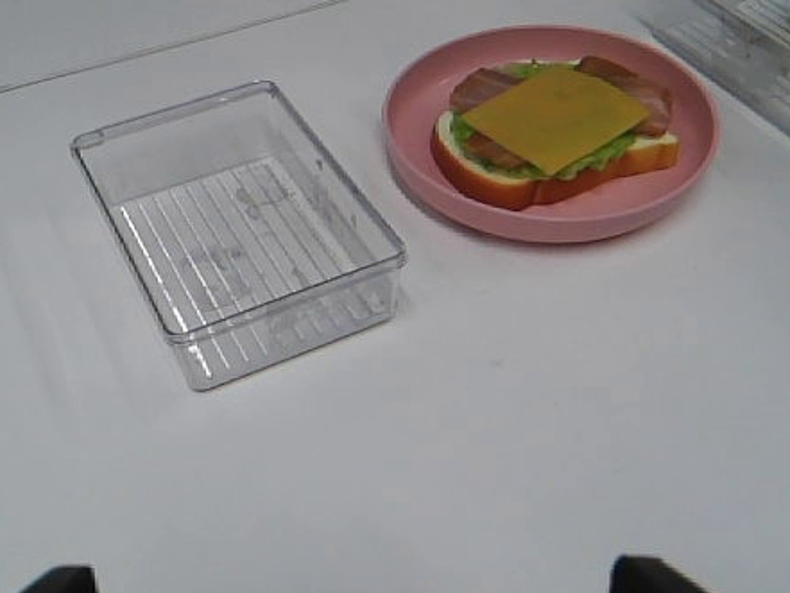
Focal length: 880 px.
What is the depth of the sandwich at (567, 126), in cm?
56.0
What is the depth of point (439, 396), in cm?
45.9
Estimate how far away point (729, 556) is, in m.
0.394
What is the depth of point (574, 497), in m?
0.416
